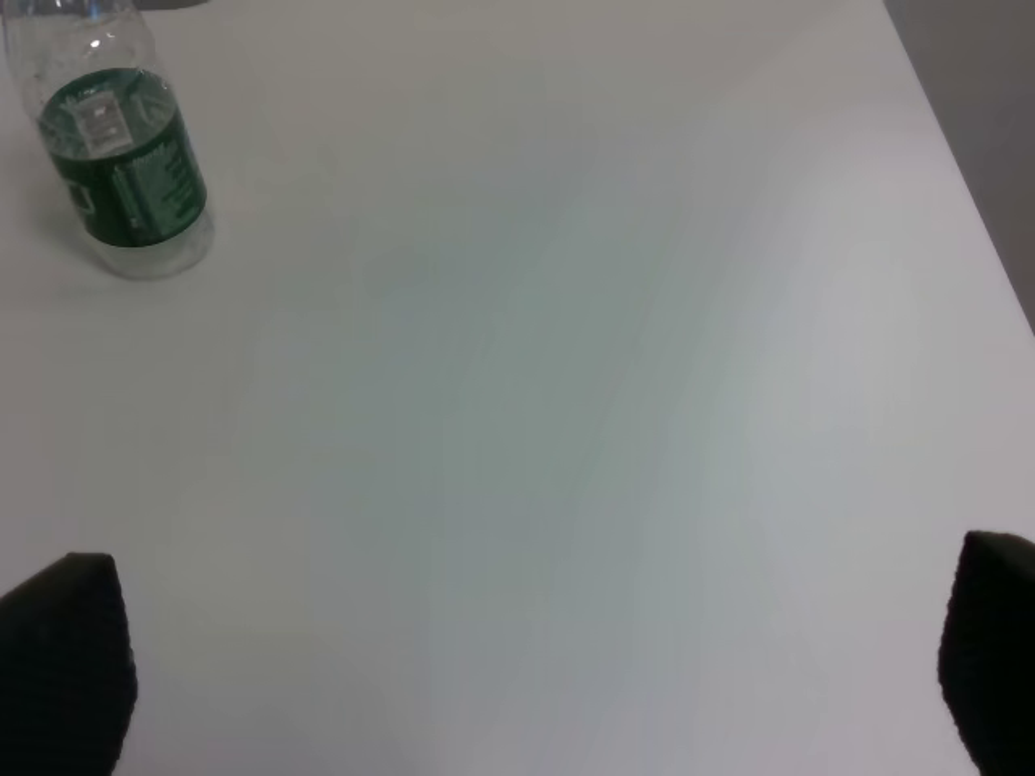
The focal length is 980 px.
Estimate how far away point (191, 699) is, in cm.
33.2
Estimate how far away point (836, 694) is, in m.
0.350
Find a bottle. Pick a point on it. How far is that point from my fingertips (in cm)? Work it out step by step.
Where the fingertips would meet: pixel (541, 634), depth ≈ 12.0 cm
Bottle: pixel (122, 162), depth ≈ 38.2 cm
Ahead = object depth - fingertip depth = 38.2 - 12.0 = 26.2 cm
Right of the fingertips ≈ -15.6 cm
Down from the fingertips ≈ -11.7 cm
Distance = √(ahead² + right² + down²) = √(26.2² + (-15.6)² + (-11.7)²) = 32.7 cm
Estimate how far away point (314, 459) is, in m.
0.395
